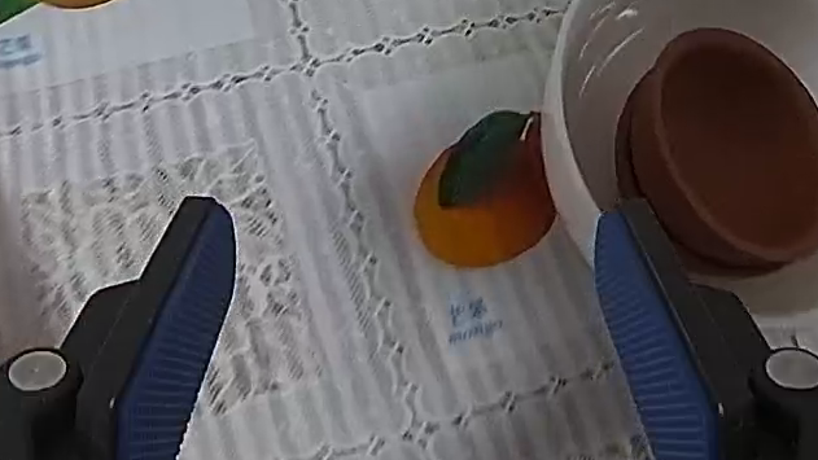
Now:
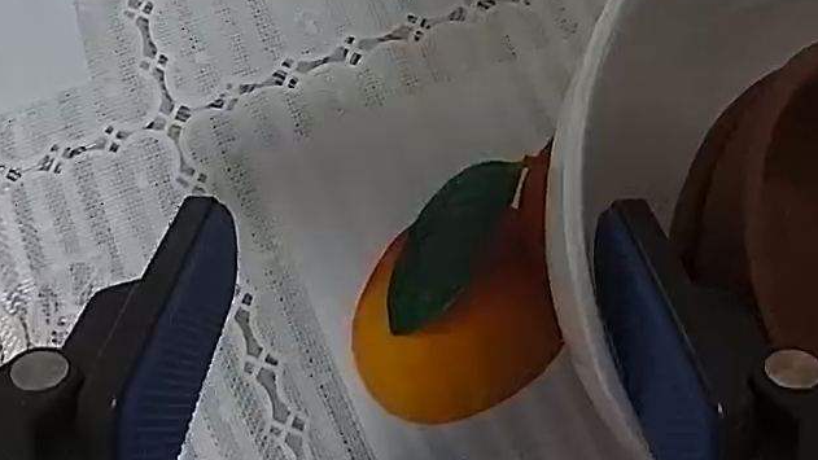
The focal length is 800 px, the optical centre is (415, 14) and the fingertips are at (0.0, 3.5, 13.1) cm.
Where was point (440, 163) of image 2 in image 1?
[477, 108]
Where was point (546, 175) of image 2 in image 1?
[542, 123]
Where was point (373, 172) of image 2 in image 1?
[434, 110]
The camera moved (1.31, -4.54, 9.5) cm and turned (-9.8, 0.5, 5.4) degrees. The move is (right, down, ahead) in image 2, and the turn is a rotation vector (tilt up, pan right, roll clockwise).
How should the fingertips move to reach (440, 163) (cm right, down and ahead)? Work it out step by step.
In image 1: (477, 108)
Lens distortion: small
With the camera's turn undone = (477, 108) rotated by (9.8, -0.5, -5.4) degrees = (472, -35)
Parallax in y = -35 - 163 = -198 px
Pixels from centre = -35 - 14 = -49 px
Depth = (focal length * move down - pixels from centre * move ahead) / parallax = (800 * (-4.54) - (-49) * 9.5) / (-198) = (-3632 - (-465.5)) / (-198) = -3166.5 / (-198) = 16.0 cm
Right of the camera = (x - centre x) * depth / focal length = (440 - 415) * 16.0 / 800 = 0.5 cm
Down from the camera = (y - centre y) * depth / focal length = (163 - 14) * 16.0 / 800 = 3.0 cm
Offset = (right, down, depth) - fingertips = (0.5, 3.0, 16.0) - (0.0, 3.5, 13.1) = (0.5, -0.5, 2.9) cm
Between the fingers? no
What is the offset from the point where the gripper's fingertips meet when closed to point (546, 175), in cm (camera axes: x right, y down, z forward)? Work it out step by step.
In image 1: (542, 123)
Lens distortion: small
With the camera's turn undone = (542, 123) rotated by (9.8, -0.5, -5.4) degrees = (537, -26)
Parallax in y = -26 - 175 = -201 px
Pixels from centre = -26 - 14 = -40 px
Depth = (focal length * move down - pixels from centre * move ahead) / parallax = (800 * (-4.54) - (-40) * 9.5) / (-201) = (-3632 - (-380)) / (-201) = -3252 / (-201) = 16.2 cm
Right of the camera = (x - centre x) * depth / focal length = (546 - 415) * 16.2 / 800 = 2.7 cm
Down from the camera = (y - centre y) * depth / focal length = (175 - 14) * 16.2 / 800 = 3.3 cm
Offset = (right, down, depth) - fingertips = (2.7, 3.3, 16.2) - (0.0, 3.5, 13.1) = (2.7, -0.2, 3.1) cm
Between the fingers? no
